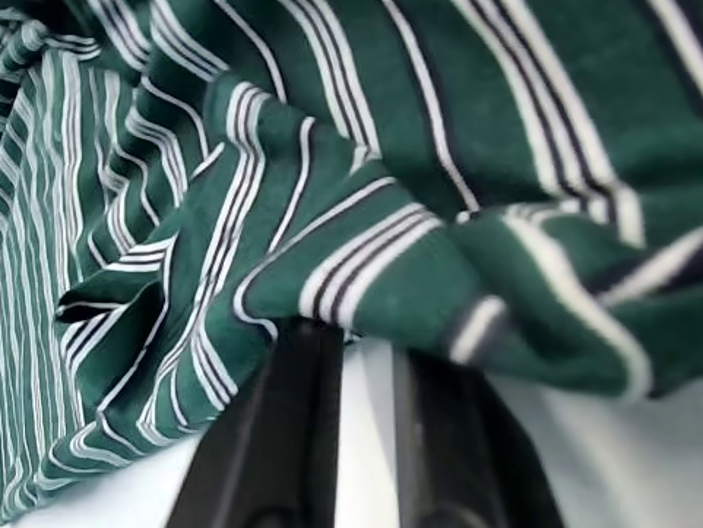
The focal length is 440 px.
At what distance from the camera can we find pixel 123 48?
16.5cm

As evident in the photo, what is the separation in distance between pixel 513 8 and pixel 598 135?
0.028 meters

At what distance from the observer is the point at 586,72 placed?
0.256ft

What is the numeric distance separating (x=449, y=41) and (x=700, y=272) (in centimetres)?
6.2

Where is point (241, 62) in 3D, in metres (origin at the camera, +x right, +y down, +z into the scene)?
(-0.030, -0.055, 0.121)

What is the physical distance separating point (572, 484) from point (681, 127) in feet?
0.205

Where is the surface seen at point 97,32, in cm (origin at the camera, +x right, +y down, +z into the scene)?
(-10.0, -9.1, 17.4)

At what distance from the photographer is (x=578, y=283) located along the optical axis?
74 millimetres

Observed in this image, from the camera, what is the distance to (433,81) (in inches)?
3.67

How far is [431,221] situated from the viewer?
86 mm

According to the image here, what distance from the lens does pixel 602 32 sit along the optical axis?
0.075 metres

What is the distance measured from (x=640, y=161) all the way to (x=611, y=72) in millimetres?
16

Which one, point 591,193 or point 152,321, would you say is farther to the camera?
point 152,321

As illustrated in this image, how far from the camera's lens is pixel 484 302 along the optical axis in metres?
0.074

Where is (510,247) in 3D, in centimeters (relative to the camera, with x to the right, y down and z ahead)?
(2.9, -0.3, 7.9)

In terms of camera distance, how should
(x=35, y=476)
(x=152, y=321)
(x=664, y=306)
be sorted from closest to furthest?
(x=664, y=306) → (x=152, y=321) → (x=35, y=476)

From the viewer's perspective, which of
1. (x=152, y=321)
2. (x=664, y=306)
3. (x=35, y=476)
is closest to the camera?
(x=664, y=306)

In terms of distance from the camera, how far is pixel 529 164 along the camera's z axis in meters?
0.083

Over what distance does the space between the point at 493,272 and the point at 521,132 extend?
2.8cm

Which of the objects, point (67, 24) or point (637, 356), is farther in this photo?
point (67, 24)

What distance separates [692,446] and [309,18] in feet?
0.387

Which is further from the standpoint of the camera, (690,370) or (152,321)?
(152,321)

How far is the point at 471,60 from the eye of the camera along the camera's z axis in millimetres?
89
